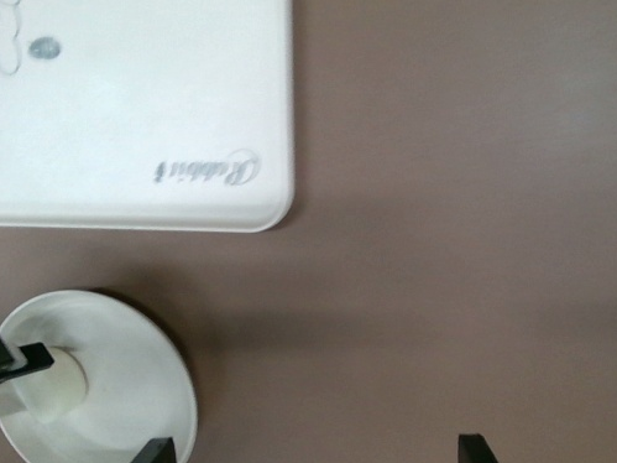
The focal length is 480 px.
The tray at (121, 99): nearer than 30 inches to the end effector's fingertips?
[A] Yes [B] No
A
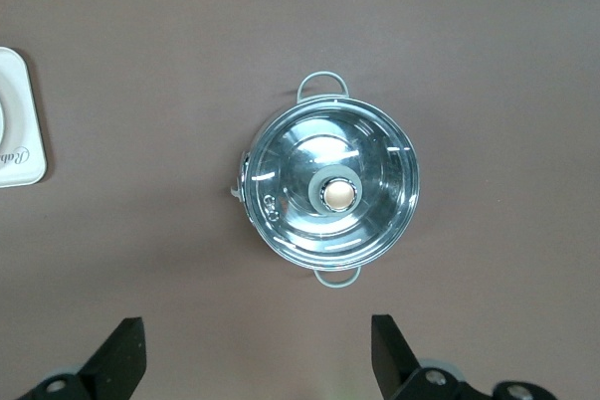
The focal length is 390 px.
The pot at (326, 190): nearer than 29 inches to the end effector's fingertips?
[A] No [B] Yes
B
